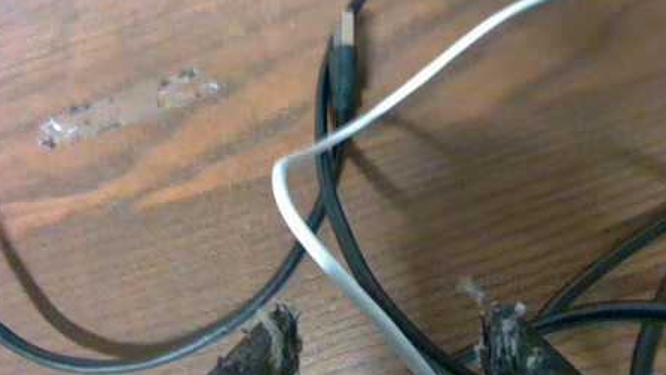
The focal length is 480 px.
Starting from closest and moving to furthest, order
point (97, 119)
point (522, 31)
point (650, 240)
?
point (650, 240) < point (522, 31) < point (97, 119)

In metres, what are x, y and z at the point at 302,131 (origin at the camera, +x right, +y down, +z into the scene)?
(-0.011, -0.021, 0.185)

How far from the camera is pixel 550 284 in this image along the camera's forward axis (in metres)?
0.146

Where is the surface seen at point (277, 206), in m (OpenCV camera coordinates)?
(-0.020, 0.007, 0.178)

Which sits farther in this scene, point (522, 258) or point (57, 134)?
point (57, 134)

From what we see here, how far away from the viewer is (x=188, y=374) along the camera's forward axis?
0.170 m

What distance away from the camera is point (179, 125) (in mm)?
200

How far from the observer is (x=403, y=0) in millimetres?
190

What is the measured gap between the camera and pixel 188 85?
8.03 inches

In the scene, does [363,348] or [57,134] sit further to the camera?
[57,134]

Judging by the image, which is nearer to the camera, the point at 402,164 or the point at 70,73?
the point at 402,164

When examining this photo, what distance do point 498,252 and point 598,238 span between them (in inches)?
1.24

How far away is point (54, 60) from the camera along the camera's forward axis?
227 millimetres

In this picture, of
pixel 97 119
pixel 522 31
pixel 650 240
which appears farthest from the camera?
pixel 97 119

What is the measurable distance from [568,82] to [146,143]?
16.3 centimetres

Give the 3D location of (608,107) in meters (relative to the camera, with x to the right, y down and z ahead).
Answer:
(0.095, -0.027, 0.157)

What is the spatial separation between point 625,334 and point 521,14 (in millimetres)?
117

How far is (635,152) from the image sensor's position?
0.150 metres

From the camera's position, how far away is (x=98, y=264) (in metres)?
0.191

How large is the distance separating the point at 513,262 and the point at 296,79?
0.106m

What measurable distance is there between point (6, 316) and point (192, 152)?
9.3 centimetres

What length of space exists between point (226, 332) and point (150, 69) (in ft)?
0.379

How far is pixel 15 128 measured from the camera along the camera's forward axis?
0.726 feet
